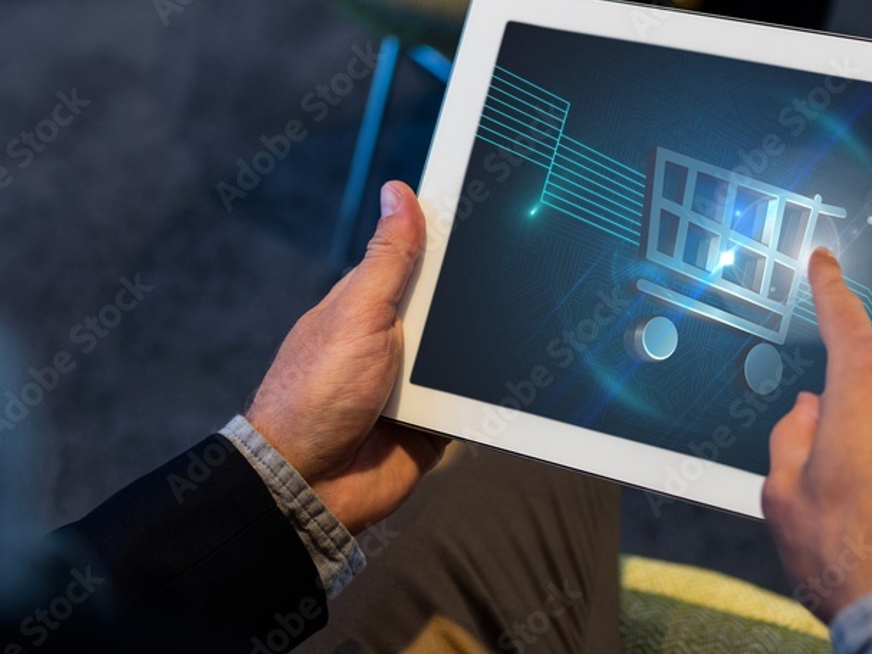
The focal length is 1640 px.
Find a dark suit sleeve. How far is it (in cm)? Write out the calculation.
Position in the image: (204, 551)
Opposite edges: (98, 508), (325, 600)
Span in the image = √((325 - 98)² + (600 - 508)²) = 245 px
Actual span ≈ 9.8 cm
Distance from the camera = focal length × actual span / span in the image = 1640 × 9.8 / 245 = 65.6 cm
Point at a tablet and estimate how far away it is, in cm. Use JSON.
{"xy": [703, 226], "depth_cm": 71.6}
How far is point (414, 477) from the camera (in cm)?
74.4
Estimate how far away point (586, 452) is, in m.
0.701
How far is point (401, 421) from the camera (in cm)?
72.0
